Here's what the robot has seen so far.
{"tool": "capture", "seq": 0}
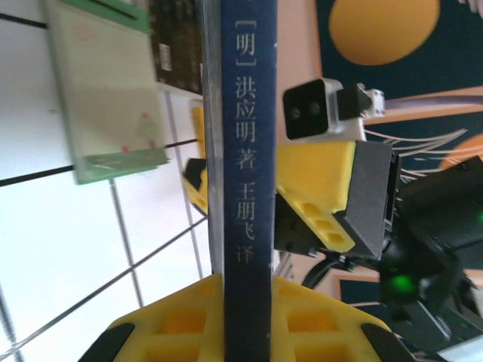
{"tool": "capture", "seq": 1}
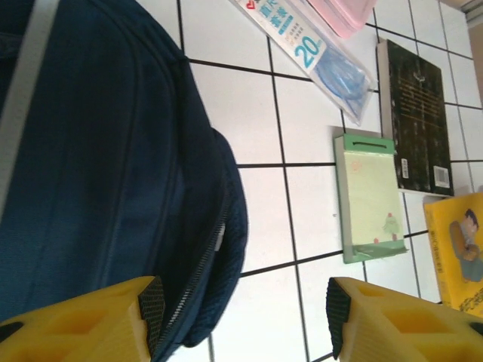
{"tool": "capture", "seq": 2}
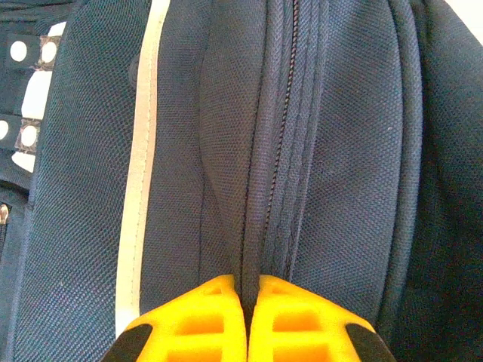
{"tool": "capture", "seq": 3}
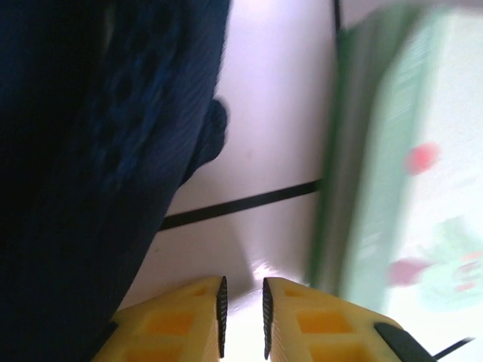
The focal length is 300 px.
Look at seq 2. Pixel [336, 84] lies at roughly 10 cm from the camera.
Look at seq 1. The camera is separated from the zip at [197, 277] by 18 cm.
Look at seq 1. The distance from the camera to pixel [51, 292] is 15 cm.
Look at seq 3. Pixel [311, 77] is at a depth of 10 cm.
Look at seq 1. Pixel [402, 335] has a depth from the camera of 6 cm.
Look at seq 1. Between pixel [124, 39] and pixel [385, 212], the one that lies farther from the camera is pixel [385, 212].
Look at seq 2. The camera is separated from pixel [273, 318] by 7 cm.
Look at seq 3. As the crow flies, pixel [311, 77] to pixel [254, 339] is 9 cm.
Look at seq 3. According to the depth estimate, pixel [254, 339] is 10 cm from the camera.
